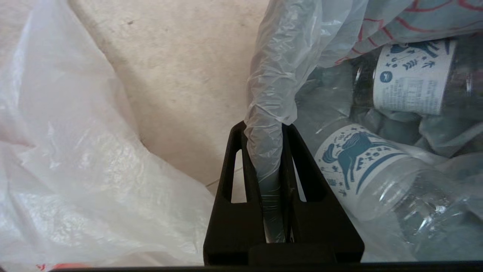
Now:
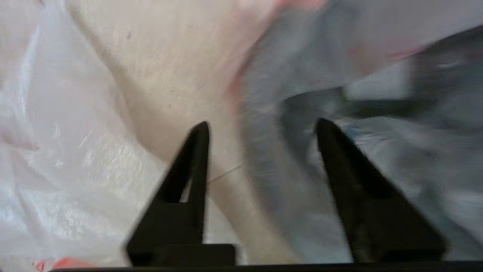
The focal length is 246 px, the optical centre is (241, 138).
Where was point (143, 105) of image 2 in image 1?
[146, 99]
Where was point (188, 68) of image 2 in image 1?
[194, 59]
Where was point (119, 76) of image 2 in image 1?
[119, 67]
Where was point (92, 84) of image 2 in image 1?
[89, 77]
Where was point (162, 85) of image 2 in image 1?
[166, 77]
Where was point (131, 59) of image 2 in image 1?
[132, 48]
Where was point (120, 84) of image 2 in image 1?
[120, 76]
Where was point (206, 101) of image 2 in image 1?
[214, 95]
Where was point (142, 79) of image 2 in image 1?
[144, 70]
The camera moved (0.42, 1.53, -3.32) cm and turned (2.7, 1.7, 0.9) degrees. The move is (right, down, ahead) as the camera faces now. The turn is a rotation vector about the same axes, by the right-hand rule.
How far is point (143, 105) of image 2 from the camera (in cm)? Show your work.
In image 1: (146, 99)
Lens distortion: small
Without the rotation = (146, 99) rotated by (-2.7, -1.7, -0.9) degrees = (138, 112)
Disparity in y = 112 - 105 = 7 px, too small to triangulate
Depth ≈ 40.2 cm
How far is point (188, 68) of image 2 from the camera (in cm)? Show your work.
In image 1: (194, 59)
Lens distortion: small
Without the rotation = (194, 59) rotated by (-2.7, -1.7, -0.9) degrees = (186, 72)
Disparity in y = 72 - 68 = 4 px, too small to triangulate
Depth ≈ 39.8 cm
